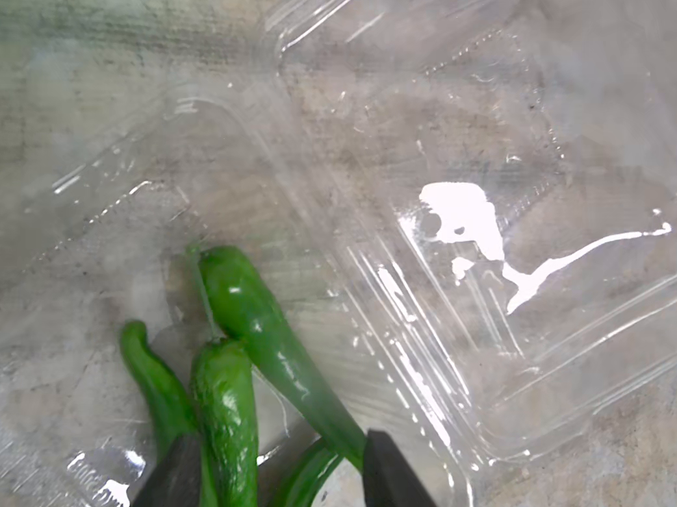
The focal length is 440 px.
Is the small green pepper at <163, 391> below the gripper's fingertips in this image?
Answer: no
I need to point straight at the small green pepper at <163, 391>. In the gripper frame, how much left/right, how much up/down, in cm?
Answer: left 3.9 centimeters, then down 2.4 centimeters
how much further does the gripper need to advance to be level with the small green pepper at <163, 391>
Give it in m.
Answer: 0.039 meters
